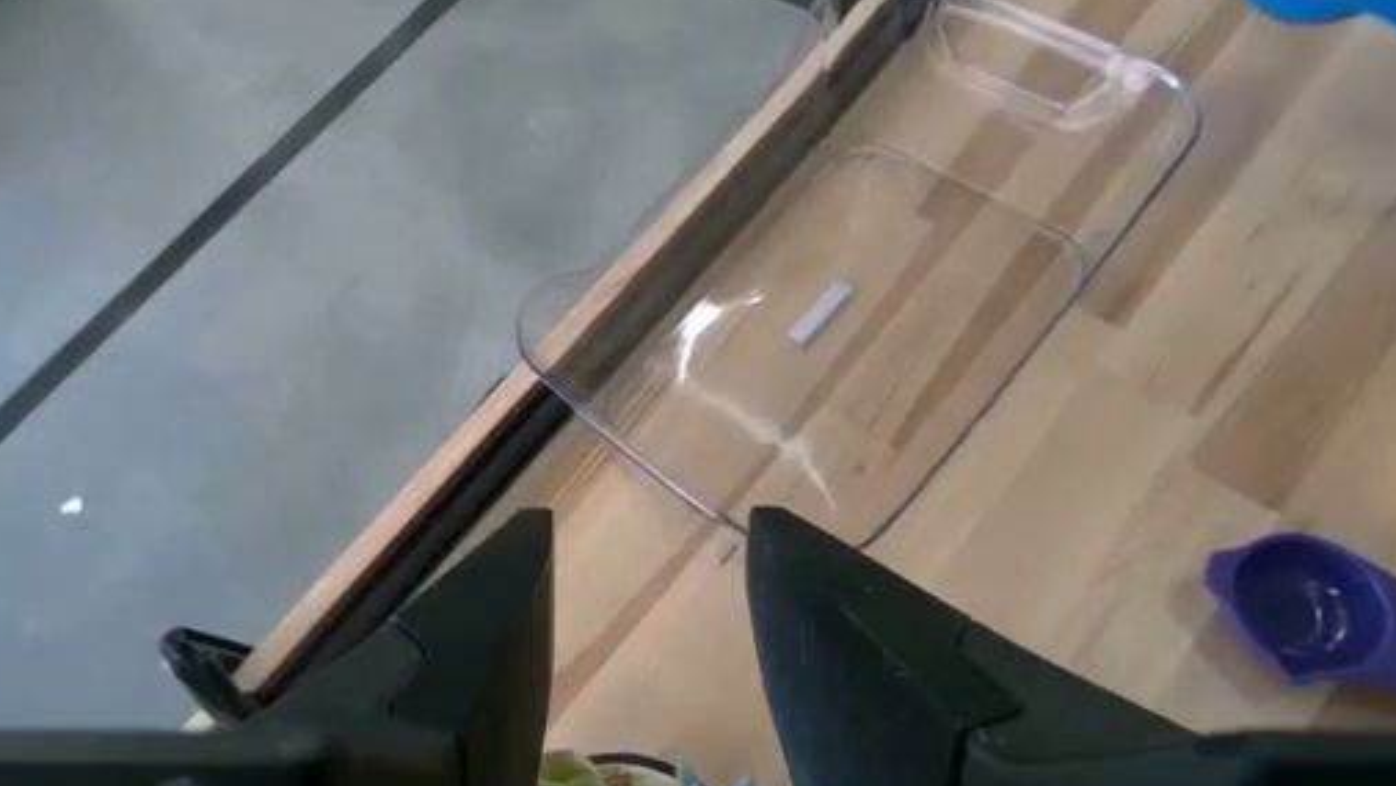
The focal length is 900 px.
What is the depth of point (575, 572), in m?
0.43
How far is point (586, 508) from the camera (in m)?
0.44
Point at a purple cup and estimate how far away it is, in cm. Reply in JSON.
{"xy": [1336, 621], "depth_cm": 33.9}
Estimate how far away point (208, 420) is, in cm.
164.9
